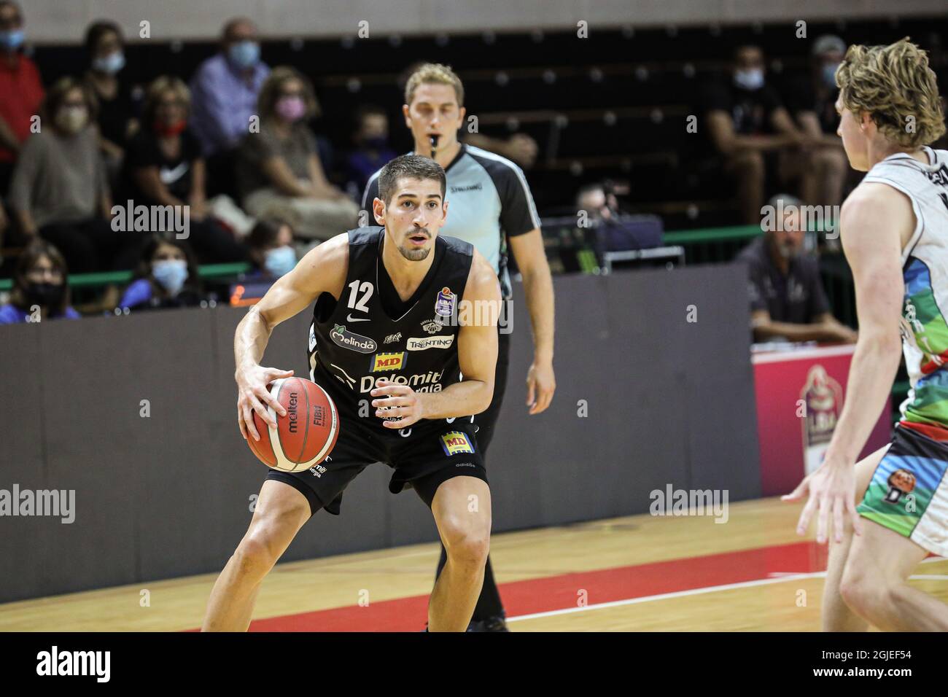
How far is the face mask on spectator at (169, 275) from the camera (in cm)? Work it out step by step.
Endpoints: (151, 274), (188, 274)
Physical size ~ 22.4 cm
Apparent size = 188 - 151 = 37 px
Focal length ~ 1350 px
Distance = focal length * physical size / apparent size = 1350 * 22.4 / 37 = 817.3 cm
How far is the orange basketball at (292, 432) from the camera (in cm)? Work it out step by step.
Endpoints: (292, 376), (292, 472)
Physical size ~ 30.9 cm
Apparent size = 472 - 376 = 96 px
Distance = focal length * physical size / apparent size = 1350 * 30.9 / 96 = 434.5 cm
